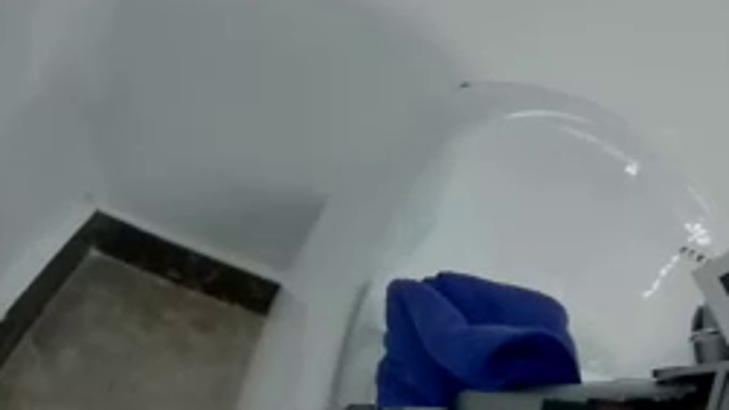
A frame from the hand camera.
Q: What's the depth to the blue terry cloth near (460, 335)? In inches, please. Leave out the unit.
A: 7.3
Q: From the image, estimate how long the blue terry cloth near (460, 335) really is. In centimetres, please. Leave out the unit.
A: 8.7
